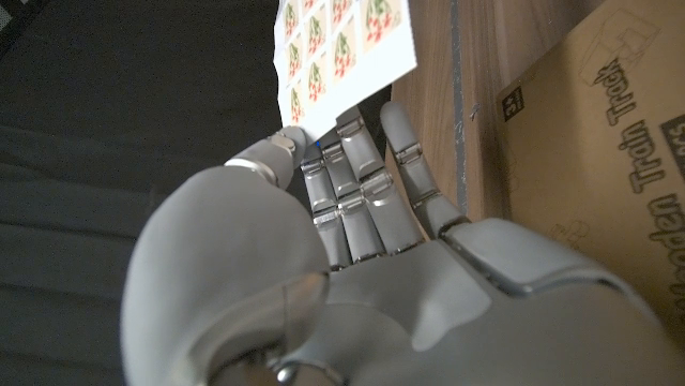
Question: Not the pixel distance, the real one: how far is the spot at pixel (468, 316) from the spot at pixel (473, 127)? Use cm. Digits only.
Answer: 31.7

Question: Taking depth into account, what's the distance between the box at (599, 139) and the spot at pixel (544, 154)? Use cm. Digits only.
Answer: 2.8

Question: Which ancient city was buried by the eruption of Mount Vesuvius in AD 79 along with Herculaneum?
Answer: Pompeii

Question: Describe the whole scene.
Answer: A grey robotic hand holds a white sheet with rows of small matching red and green pictures, which look like stamps or stickers. To the right is a brown cardboard box with dark lettering about a wooden train track, next to a wood-grain surface. The left side of the view is dark.

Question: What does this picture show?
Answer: It shows a grey robotic hand gripping a sheet of small printed pictures near a brown cardboard box.

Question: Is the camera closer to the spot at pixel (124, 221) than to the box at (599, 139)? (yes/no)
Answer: no

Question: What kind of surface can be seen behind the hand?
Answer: There is a brown wood-grain surface behind the hand, with a dark area to the left.

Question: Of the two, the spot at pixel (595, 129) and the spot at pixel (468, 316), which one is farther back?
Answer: spot at pixel (595, 129)

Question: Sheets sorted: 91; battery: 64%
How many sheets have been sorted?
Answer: 91 sheets

